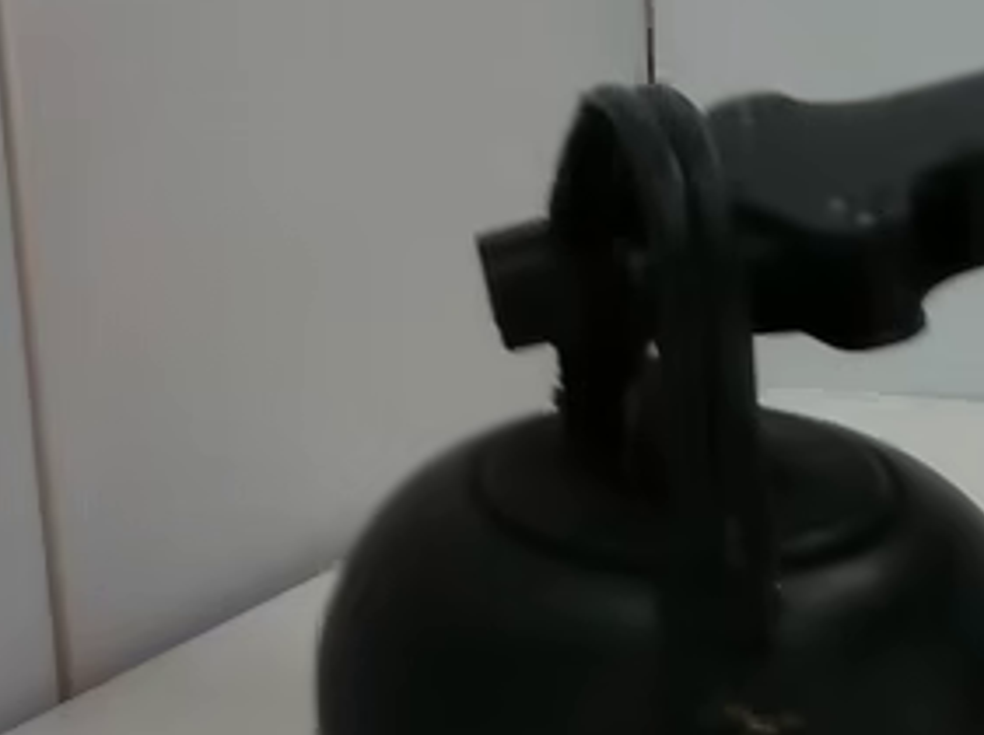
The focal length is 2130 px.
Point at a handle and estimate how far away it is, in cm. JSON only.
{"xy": [719, 544], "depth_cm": 33.7}
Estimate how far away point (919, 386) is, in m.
0.897
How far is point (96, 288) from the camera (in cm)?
63.3
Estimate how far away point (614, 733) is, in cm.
33.4
